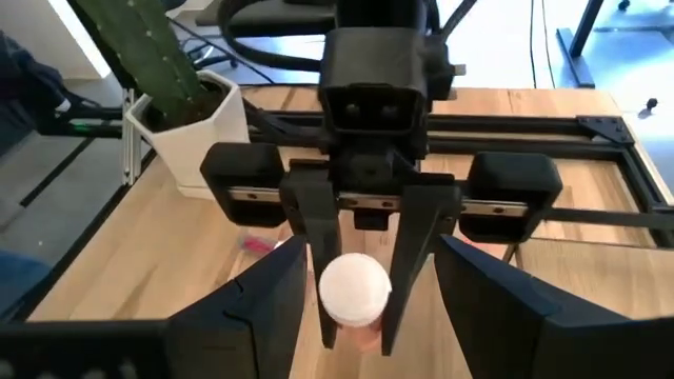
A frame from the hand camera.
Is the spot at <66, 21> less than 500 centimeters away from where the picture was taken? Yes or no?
Yes.
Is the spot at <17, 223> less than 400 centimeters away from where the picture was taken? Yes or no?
Yes.
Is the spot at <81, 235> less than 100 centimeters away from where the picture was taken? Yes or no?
Yes.
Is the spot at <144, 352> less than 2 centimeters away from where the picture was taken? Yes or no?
No.
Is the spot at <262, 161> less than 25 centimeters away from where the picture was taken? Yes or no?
Yes.
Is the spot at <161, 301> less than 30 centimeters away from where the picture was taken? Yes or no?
No.
